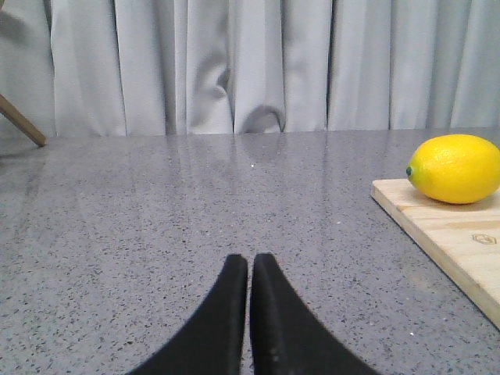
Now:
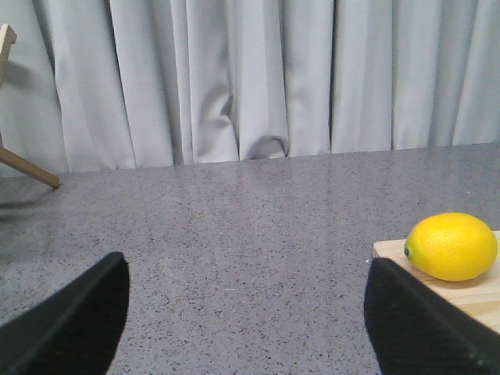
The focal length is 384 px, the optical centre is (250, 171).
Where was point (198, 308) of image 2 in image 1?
[182, 229]
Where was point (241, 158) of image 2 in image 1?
[236, 131]
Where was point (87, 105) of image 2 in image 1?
[81, 64]
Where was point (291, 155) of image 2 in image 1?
[287, 130]
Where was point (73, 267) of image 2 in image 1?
[50, 198]
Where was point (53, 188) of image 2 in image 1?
[38, 146]
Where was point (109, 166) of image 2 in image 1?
[99, 131]
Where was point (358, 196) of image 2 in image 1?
[356, 158]
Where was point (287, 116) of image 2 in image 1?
[284, 90]
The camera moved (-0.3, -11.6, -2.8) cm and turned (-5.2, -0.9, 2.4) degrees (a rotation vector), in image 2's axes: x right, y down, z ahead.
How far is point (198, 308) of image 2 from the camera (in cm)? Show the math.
In image 1: (182, 229)
Lens distortion: small
With the camera's turn undone = (182, 229) rotated by (5.2, 0.9, -2.4) degrees = (191, 196)
Disparity in y = 196 − 308 = -112 px
Pixels from centre = 196 − 171 = 25 px
Depth = (focal length × move down − pixels from centre × move ahead) ÷ disparity = (384 × (-11.6) − 25 × (-2.8)) ÷ (-112) = (-4454.4 − (-70)) ÷ (-112) = -4384.4 ÷ (-112) = 39.1 cm
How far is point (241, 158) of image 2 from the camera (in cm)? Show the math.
In image 1: (236, 131)
Lens distortion: small
With the camera's turn undone = (236, 131) rotated by (5.2, 0.9, -2.4) degrees = (239, 96)
Disparity in y = 96 − 158 = -62 px
Pixels from centre = 96 − 171 = -75 px
Depth = (focal length × move down − pixels from centre × move ahead) ÷ disparity = (384 × (-11.6) − (-75) × (-2.8)) ÷ (-62) = (-4454.4 − 210) ÷ (-62) = -4664.4 ÷ (-62) = 75.2 cm
